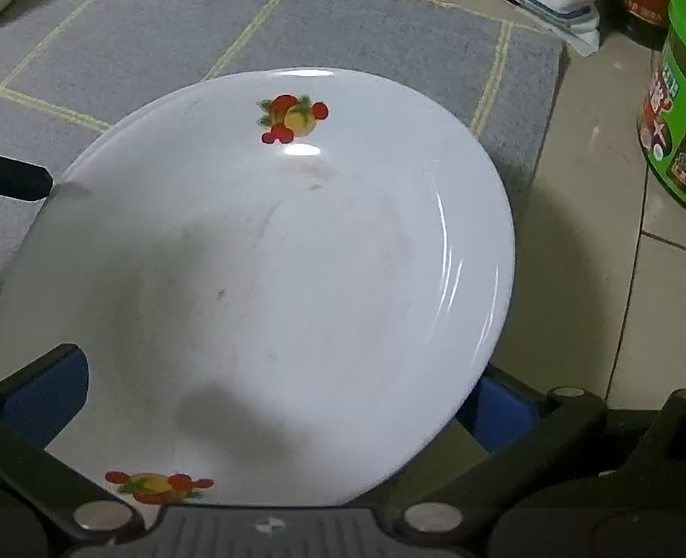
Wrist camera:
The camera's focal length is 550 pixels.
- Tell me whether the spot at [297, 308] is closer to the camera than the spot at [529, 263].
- Yes
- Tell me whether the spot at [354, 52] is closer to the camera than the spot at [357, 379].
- No
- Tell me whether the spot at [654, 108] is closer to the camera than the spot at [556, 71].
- Yes
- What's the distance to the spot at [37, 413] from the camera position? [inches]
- Roughly 4.0 inches
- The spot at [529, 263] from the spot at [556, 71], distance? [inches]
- Roughly 4.7 inches
